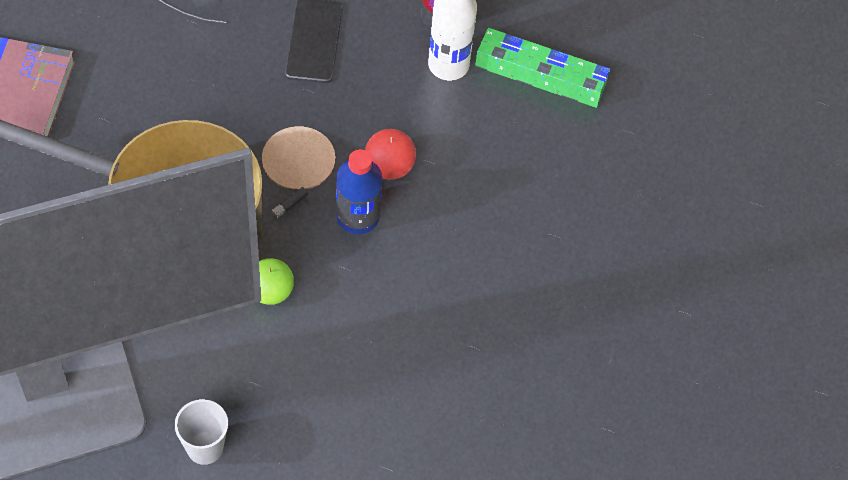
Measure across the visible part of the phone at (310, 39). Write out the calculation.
Actual span ≈ 6.8 cm
Edge pixels: (290, 37), (337, 43)
Span in the image = sqrt((337 - 290)^2 + (43 - 37)^2) = 47 px
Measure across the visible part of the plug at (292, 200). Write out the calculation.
Actual span ≈ 5.6 cm
Edge pixels: (274, 214), (306, 190)
Span in the image = sqrt((306 - 274)^2 + (214 - 190)^2) = 40 px
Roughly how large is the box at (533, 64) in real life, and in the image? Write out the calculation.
Actual span ≈ 18.7 cm
Edge pixels: (480, 46), (603, 88)
Span in the image = sqrt((603 - 480)^2 + (88 - 46)^2) = 130 px
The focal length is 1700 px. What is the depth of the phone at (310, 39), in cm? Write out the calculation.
Distance = focal length * actual span / span in the image = 1700 * 6.8 / 47 = 246.0 cm
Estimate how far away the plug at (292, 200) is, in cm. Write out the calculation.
Distance = focal length * actual span / span in the image = 1700 * 5.6 / 40 = 238.0 cm
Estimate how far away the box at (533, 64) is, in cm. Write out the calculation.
Distance = focal length * actual span / span in the image = 1700 * 18.7 / 130 = 244.5 cm
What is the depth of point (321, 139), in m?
2.39
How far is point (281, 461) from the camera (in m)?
2.16
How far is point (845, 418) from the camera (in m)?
2.23
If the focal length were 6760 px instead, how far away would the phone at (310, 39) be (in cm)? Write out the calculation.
Distance = focal length * actual span / span in the image = 6760 * 6.8 / 47 = 978.0 cm
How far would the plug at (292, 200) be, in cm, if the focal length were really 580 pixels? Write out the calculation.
Distance = focal length * actual span / span in the image = 580 * 5.6 / 40 = 81.2 cm
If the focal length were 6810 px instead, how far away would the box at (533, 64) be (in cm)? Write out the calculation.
Distance = focal length * actual span / span in the image = 6810 * 18.7 / 130 = 979.6 cm
